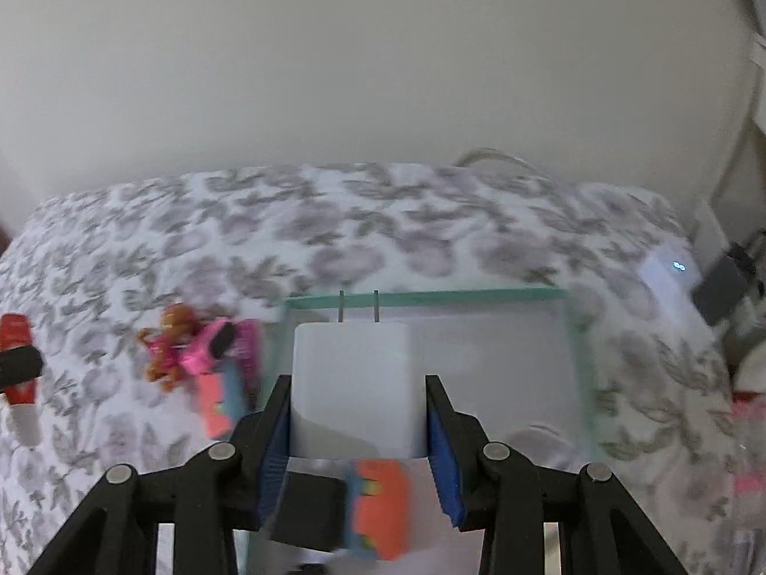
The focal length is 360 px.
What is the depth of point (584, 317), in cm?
26.3
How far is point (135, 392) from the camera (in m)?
0.29
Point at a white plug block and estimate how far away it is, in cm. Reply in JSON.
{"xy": [354, 364], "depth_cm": 10.4}
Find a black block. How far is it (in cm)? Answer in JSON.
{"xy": [311, 511], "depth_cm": 19.1}
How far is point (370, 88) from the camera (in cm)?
36.9
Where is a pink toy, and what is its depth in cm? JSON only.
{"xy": [224, 344], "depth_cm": 26.8}
